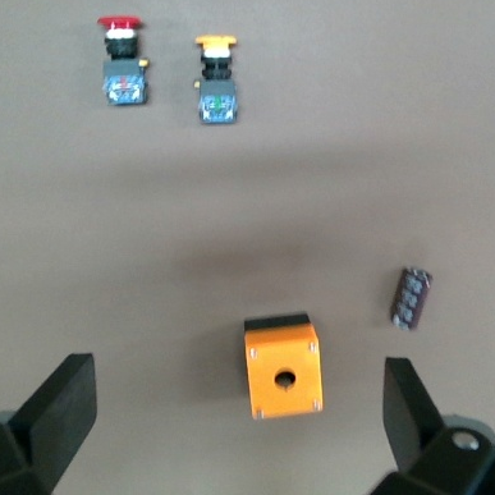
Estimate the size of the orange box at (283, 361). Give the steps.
Real span ≈ 9.8 cm
Edge pixels: (279, 316), (288, 414)
Apparent span = √((288 − 279)² + (414 − 316)²) = 98 px
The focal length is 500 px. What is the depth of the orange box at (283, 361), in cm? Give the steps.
Depth = focal length × real span / apparent span = 500 × 9.8 / 98 = 50.0 cm
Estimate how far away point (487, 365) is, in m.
0.585
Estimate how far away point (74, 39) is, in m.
0.468
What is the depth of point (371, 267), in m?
0.545
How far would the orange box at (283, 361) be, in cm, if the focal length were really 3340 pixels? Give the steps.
Depth = focal length × real span / apparent span = 3340 × 9.8 / 98 = 334.0 cm
